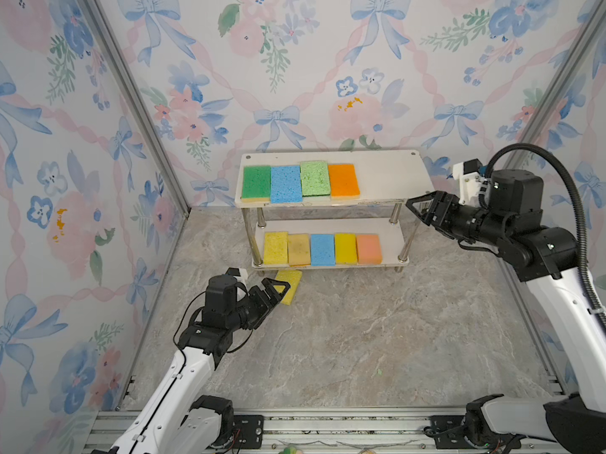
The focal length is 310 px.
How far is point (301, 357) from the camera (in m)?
0.873
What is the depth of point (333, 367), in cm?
85.6
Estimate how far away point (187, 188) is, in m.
1.193
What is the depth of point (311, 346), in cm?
89.0
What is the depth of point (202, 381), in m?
0.536
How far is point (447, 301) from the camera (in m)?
0.988
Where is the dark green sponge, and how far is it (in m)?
(256, 184), 0.770 m
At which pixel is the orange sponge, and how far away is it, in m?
(344, 184), 0.778 m
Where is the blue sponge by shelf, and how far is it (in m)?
(286, 183), 0.782 m
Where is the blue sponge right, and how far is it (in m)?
(322, 246), 1.019 m
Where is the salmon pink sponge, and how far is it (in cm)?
(369, 246), 101.2 cm
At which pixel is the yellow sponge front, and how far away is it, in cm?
(346, 251), 100.1 cm
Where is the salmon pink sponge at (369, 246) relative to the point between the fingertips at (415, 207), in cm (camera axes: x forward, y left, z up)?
34.8, 4.1, -8.9
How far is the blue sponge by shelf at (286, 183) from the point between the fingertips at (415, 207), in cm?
31.5
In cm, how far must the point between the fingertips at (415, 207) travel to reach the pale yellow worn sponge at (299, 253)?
43.5
